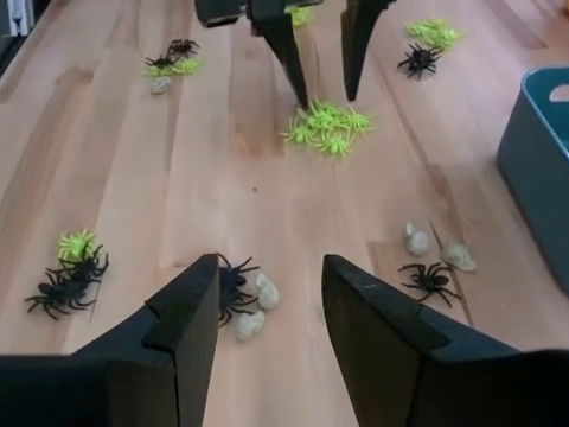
Scanning the photo from right to left, which object comes up first: the black spider at (423, 57) or the lime green plastic spider at (75, 243)?
Answer:
the black spider
To pass between the lime green plastic spider at (75, 243) and the black spider at (423, 57) without going around either, which side of the lime green plastic spider at (75, 243) should the fingers skim past, left or right?
Answer:
right
Would cropping away the left half of the photo leave the teal bin at (560, 160) in it?
Answer:
yes
Trimming the image from the top edge downward, which of the lime green plastic spider at (75, 243) or the black spider at (423, 57) stays visible longer?
Answer:
the lime green plastic spider
